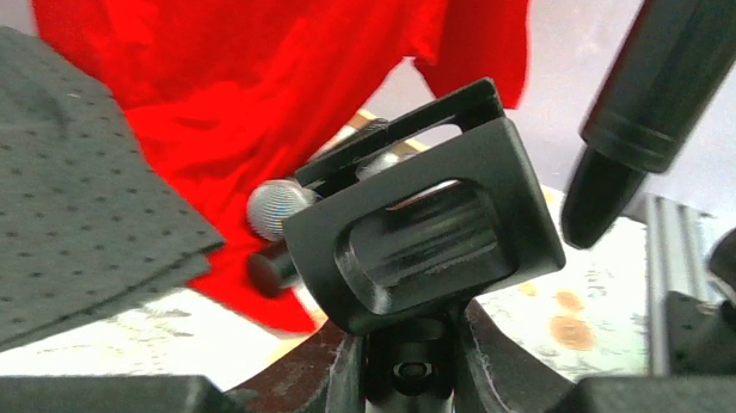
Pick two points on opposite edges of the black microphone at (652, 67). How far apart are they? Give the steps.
True size ≈ 3.0 cm
Endpoints: (621, 48), (707, 102)
Size in the image = √((707 - 621)² + (102 - 48)²) = 102 px
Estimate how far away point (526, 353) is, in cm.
9.4
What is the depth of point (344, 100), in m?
0.428
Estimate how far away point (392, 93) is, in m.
0.702
